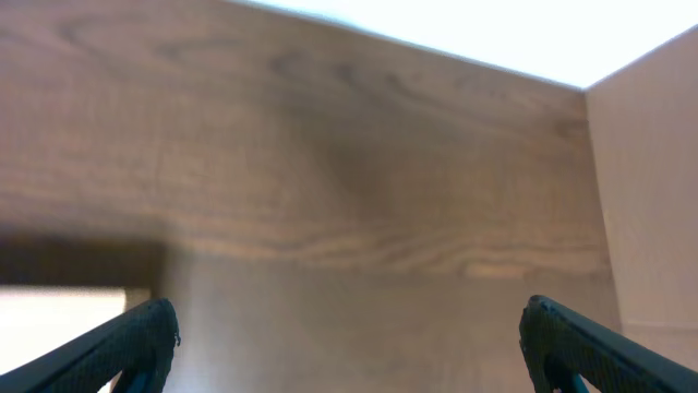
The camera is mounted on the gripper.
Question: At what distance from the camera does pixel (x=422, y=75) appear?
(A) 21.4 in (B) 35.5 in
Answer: (A) 21.4 in

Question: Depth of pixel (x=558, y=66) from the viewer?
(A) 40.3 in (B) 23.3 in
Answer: (B) 23.3 in

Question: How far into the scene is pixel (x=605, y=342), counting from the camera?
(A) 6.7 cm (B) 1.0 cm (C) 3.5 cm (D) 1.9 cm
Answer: (A) 6.7 cm

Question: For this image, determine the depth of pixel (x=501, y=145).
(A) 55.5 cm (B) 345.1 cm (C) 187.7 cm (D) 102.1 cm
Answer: (A) 55.5 cm

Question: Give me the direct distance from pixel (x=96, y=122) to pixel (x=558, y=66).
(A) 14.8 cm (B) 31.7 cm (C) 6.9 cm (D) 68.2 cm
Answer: (D) 68.2 cm

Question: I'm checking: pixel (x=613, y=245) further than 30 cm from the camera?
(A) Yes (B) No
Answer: (A) Yes

